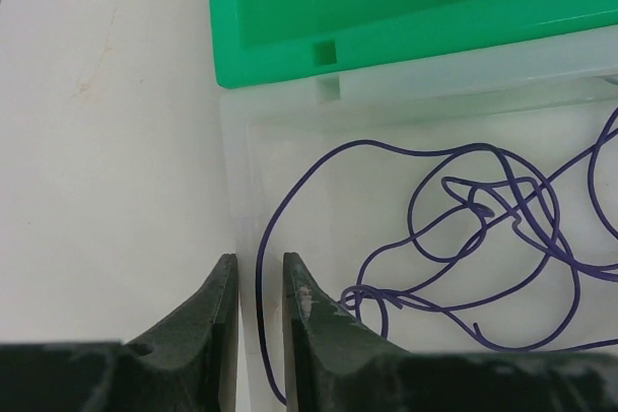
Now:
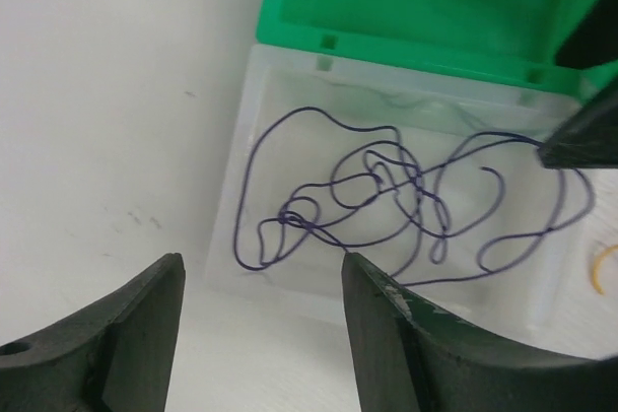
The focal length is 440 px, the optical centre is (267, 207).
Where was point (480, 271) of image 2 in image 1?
out of view
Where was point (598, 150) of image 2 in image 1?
moved
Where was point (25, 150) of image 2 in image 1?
[79, 300]
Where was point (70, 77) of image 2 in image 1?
[112, 219]
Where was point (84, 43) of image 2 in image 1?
[122, 177]
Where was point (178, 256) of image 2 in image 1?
moved
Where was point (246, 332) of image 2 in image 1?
out of view
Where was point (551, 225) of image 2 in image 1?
out of view
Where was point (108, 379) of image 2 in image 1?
on the gripper
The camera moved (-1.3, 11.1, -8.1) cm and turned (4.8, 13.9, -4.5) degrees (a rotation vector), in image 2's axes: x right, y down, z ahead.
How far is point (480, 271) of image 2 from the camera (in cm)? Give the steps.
In image 1: out of view, so can't triangulate
Estimated depth ≈ 26.5 cm
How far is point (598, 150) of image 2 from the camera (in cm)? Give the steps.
In image 1: it moved, so can't triangulate
Estimated depth ≈ 16.5 cm
